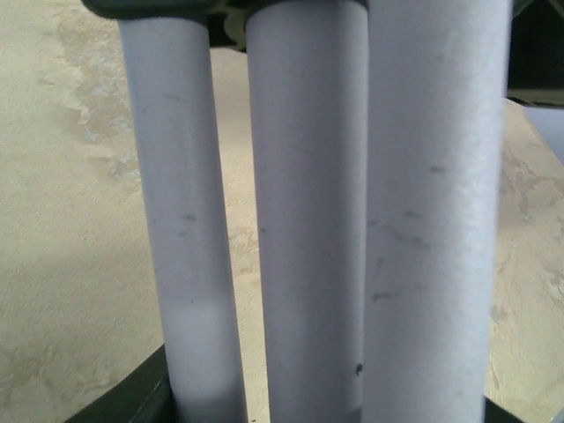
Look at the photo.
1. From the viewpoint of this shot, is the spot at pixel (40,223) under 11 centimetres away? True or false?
false
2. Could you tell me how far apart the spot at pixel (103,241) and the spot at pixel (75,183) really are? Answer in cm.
4.0 centimetres
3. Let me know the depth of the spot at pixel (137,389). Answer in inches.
2.4 inches
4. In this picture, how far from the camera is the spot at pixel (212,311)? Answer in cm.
6.1 centimetres
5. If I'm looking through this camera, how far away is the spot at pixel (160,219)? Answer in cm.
5.8 centimetres
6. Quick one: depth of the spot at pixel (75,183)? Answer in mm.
203 millimetres
